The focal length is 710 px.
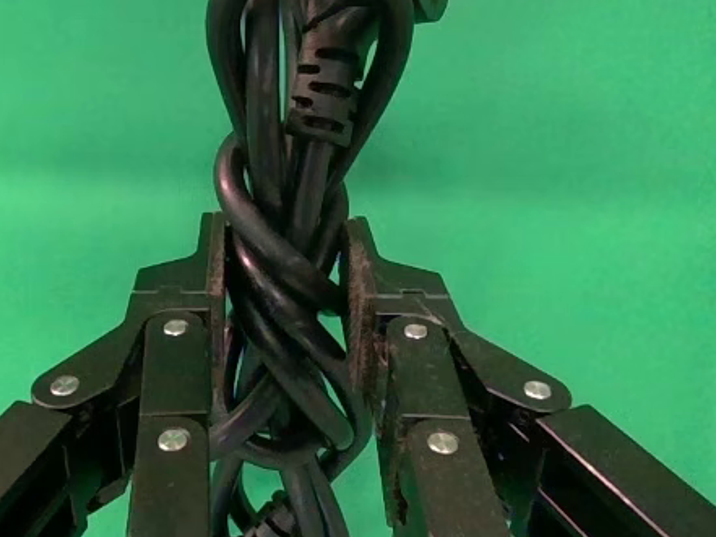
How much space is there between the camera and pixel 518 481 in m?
0.11

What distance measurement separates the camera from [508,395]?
112 mm

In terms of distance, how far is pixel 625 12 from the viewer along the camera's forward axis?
0.750ft

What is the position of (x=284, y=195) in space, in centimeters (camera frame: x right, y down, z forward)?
(-1.6, -1.5, 14.9)

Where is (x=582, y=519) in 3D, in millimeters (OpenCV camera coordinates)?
(30, 34, 103)

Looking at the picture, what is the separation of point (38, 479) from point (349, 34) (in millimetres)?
98

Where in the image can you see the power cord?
[281,187]

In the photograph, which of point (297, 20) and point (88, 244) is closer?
point (297, 20)

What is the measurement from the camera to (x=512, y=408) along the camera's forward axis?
0.11m

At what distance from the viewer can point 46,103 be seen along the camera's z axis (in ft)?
0.69

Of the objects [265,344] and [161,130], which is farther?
[161,130]

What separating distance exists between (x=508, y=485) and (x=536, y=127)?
0.14 metres

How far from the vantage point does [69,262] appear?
21.5cm

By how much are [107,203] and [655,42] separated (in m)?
0.18

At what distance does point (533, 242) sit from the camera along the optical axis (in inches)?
9.14

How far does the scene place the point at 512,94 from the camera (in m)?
0.23

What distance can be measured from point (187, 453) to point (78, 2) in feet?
0.56
